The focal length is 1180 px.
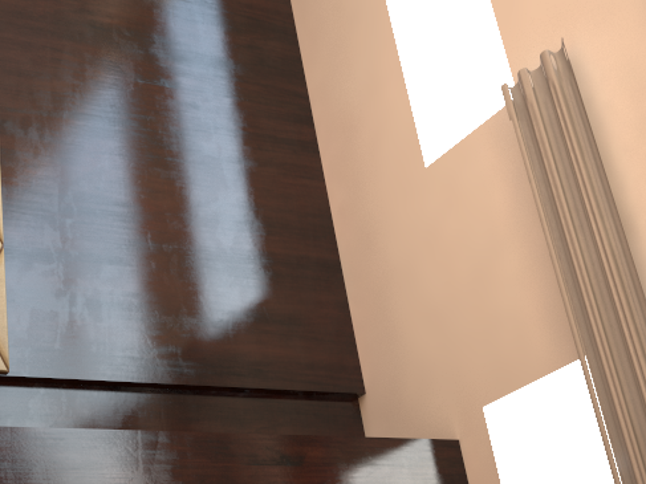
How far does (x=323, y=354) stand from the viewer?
19.3 feet

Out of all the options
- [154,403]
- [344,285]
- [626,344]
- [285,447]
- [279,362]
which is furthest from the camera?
[344,285]

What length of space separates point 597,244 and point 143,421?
6.89 feet

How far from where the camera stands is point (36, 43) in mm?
5734

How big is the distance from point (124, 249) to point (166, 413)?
79cm

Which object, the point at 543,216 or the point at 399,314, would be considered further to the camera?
the point at 399,314

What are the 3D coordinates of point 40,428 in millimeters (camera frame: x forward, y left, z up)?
(4238, 1027, -682)

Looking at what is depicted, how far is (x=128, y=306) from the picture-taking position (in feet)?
17.6

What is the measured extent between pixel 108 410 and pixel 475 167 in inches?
77.7

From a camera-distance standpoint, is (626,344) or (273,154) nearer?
(626,344)

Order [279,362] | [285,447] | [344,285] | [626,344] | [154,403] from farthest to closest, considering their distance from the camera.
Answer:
[344,285]
[279,362]
[154,403]
[285,447]
[626,344]

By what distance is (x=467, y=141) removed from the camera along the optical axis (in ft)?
17.9

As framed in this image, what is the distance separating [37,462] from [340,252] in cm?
244

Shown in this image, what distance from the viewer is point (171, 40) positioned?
625cm

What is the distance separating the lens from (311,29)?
6.68 m

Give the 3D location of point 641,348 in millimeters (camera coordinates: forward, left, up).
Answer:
(4416, -1145, -381)

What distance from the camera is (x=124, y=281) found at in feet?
17.8

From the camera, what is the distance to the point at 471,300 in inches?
210

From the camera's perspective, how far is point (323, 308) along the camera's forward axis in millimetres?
6011

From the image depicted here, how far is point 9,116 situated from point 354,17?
1966 mm

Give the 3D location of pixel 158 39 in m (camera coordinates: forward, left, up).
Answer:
(6.20, 0.88, 1.08)

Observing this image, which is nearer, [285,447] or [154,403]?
[285,447]

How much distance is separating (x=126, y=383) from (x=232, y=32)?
2256 millimetres
